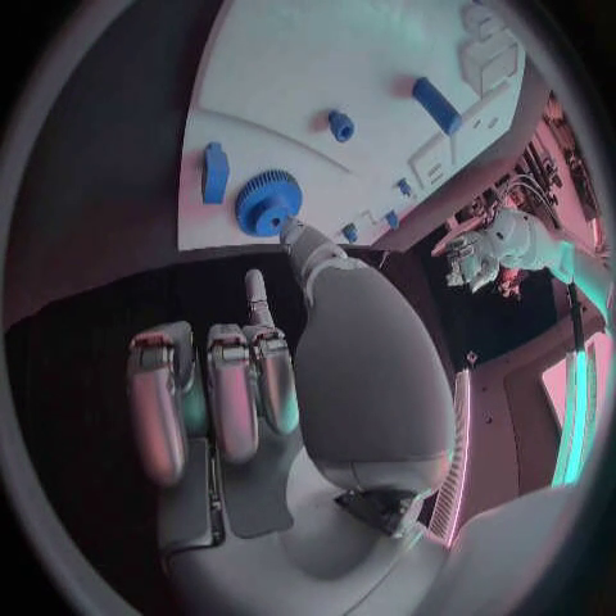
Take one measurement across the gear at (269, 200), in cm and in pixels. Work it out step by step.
Real size ≈ 5.6 cm
Edges: (241, 229), (292, 177)
Apparent size = √((292 - 241)² + (229 - 177)²) = 73 px
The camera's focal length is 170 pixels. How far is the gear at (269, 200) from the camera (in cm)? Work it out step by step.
Distance from the camera = focal length × real size / apparent size = 170 × 5.6 / 73 = 13.0 cm
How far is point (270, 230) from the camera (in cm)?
15.0
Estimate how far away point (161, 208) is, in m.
0.10
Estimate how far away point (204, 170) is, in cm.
8.0
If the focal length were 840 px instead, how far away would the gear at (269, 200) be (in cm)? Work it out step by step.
Distance from the camera = focal length × real size / apparent size = 840 × 5.6 / 73 = 64.4 cm
